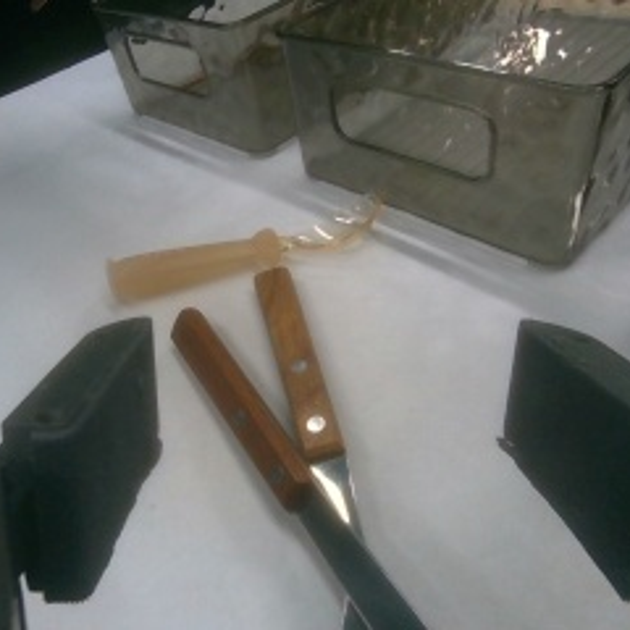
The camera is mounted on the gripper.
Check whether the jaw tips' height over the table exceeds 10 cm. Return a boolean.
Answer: false
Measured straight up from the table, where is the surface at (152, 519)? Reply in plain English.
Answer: Its height is 0.0 cm.
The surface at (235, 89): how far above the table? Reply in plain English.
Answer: It's 4.1 cm up.
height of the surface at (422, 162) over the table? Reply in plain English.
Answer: Its height is 3.3 cm.
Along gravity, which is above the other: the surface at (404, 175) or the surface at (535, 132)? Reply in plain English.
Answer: It's the surface at (535, 132).
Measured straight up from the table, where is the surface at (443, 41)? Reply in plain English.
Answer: Its height is 2.0 cm.
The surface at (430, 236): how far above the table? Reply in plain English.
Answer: It's 0.0 cm up.
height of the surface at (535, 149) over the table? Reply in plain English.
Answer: Its height is 5.3 cm.
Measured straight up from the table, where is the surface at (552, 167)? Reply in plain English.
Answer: Its height is 4.7 cm.
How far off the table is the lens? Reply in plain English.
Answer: The camera is at 16.6 cm.
